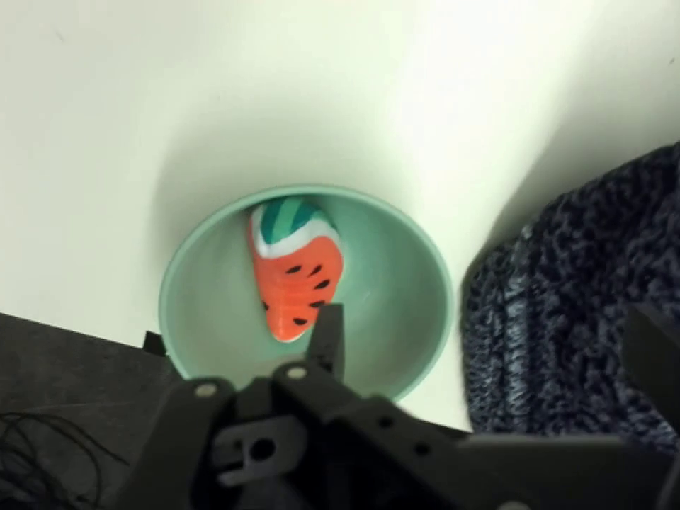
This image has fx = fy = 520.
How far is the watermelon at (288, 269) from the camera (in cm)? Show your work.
Real span ≈ 5.7 cm
Opposite edges: (254, 276), (344, 259)
Span in pixels = √((344 − 254)² + (276 − 259)²) = 92 px
Depth = focal length × real span ÷ span in pixels = 520 × 5.7 ÷ 92 = 32.2 cm
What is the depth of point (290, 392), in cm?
11.0
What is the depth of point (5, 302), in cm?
36.9
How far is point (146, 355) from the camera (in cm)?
132.4
